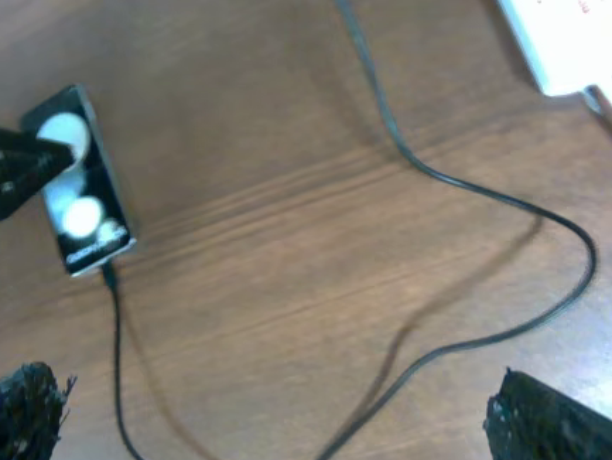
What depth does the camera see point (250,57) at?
0.388 m
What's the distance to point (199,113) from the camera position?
0.390 m
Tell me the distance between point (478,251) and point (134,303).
0.273 m
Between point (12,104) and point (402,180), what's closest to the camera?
Point (402,180)
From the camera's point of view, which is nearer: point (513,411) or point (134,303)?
Point (513,411)
